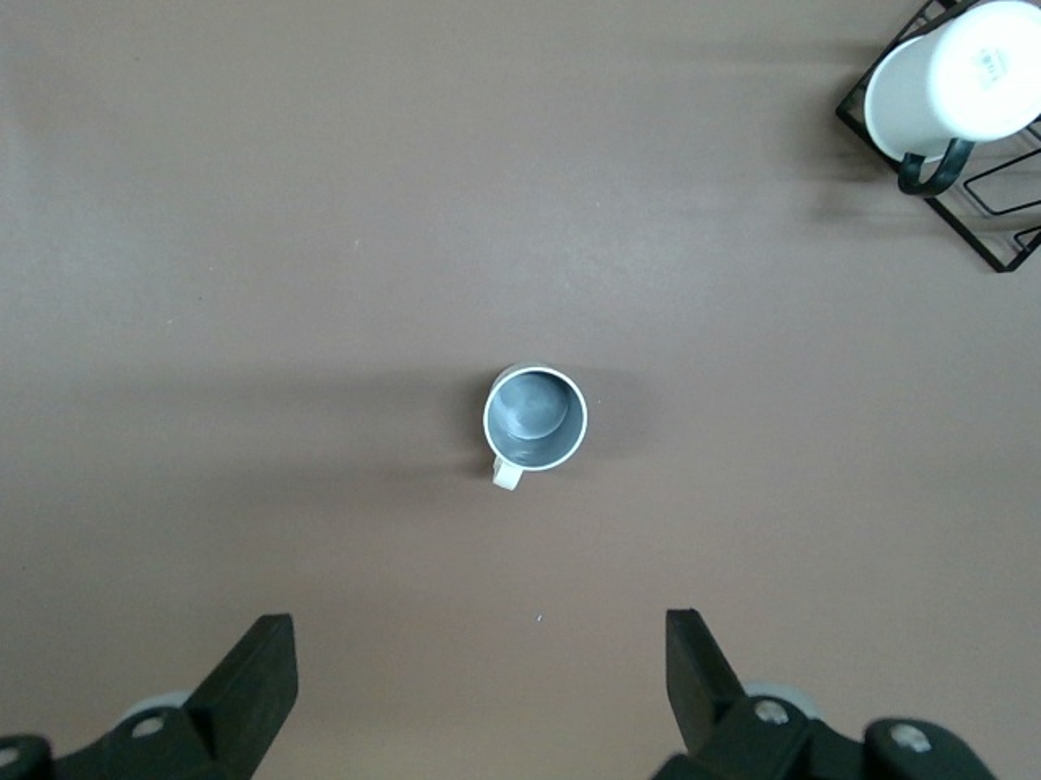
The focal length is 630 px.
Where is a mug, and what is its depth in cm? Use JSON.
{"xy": [960, 88], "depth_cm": 41.2}
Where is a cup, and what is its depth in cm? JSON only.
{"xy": [537, 415], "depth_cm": 58.6}
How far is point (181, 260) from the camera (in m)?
0.563
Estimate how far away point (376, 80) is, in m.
0.547
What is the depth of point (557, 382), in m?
0.577
